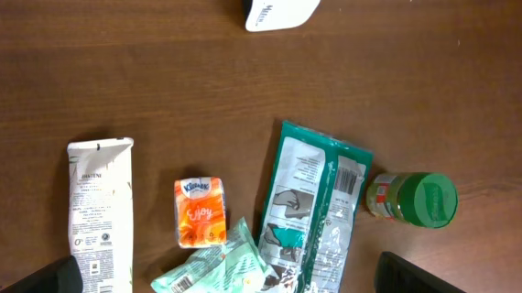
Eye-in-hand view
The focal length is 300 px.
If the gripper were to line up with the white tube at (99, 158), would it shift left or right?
left
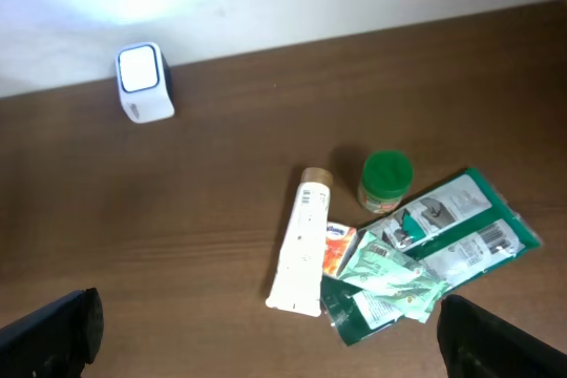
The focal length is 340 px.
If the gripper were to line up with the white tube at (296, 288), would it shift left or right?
right
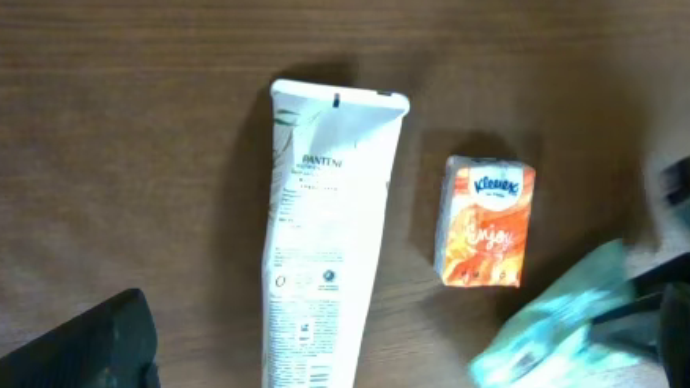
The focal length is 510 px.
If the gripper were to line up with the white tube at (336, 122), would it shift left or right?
left
